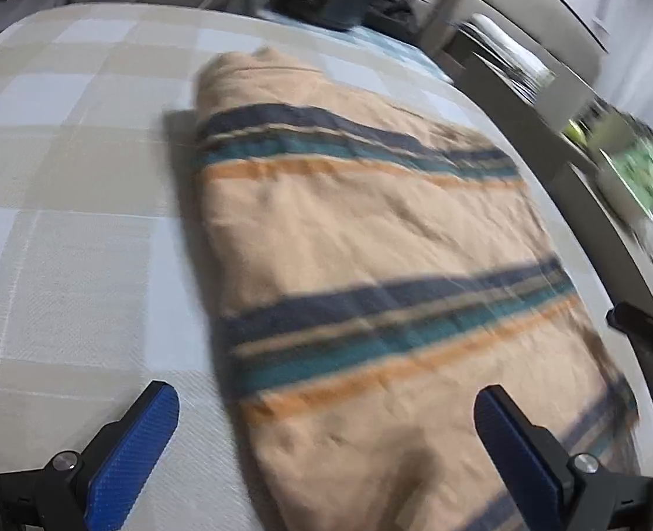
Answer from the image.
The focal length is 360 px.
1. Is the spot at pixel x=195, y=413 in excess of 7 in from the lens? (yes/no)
No
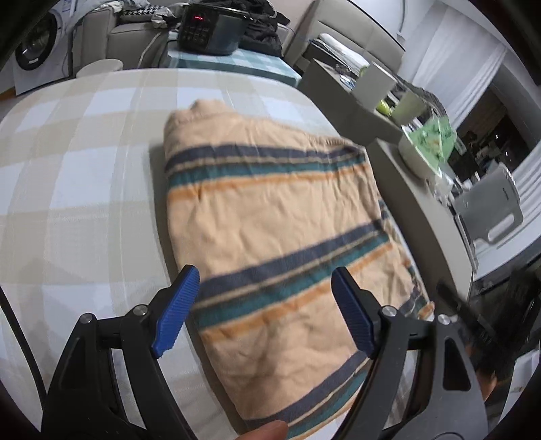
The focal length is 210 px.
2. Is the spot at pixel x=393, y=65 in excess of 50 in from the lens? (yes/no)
Yes
